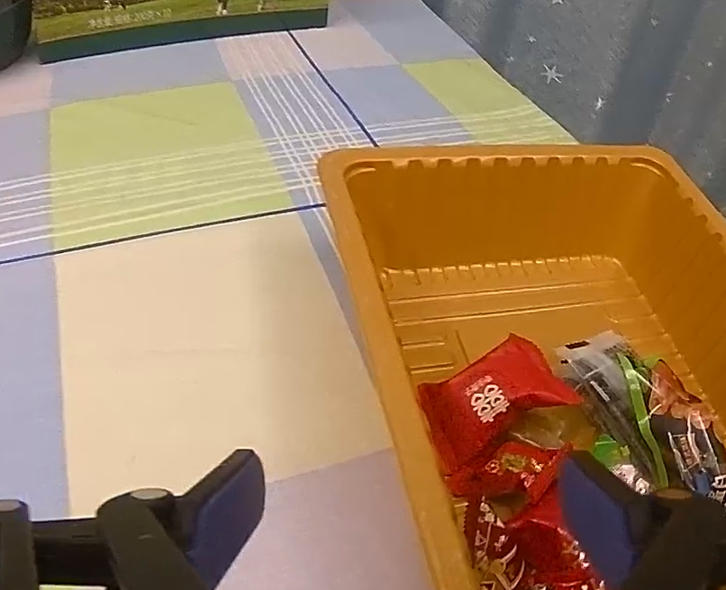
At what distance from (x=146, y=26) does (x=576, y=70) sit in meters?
0.585

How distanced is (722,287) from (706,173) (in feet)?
2.791

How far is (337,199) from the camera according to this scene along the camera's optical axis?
315mm

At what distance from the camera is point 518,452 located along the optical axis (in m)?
0.273

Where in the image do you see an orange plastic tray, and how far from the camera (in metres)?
(523, 234), 0.384 metres

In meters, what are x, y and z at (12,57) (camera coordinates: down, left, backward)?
(-0.211, 0.318, -0.521)

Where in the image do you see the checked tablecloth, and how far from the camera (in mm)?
(28, 288), 344 mm

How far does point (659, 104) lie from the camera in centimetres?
98.4

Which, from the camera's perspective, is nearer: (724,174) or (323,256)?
(323,256)

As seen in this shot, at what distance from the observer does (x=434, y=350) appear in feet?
1.113

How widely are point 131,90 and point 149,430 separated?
31.8cm

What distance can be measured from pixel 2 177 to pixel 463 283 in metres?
0.315

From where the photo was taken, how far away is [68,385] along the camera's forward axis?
30.4 centimetres

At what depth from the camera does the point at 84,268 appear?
0.360 m

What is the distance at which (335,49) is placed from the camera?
582 mm

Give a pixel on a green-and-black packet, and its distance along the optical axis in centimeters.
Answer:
[622,401], 28.9 centimeters

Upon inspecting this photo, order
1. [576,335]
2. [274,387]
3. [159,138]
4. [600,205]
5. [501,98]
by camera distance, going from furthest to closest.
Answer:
[501,98] > [159,138] > [600,205] > [576,335] > [274,387]

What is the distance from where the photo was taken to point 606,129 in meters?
0.940

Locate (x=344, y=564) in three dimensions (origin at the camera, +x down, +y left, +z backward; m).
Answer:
(0.108, 0.009, -0.256)

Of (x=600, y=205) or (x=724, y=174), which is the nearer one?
(x=600, y=205)
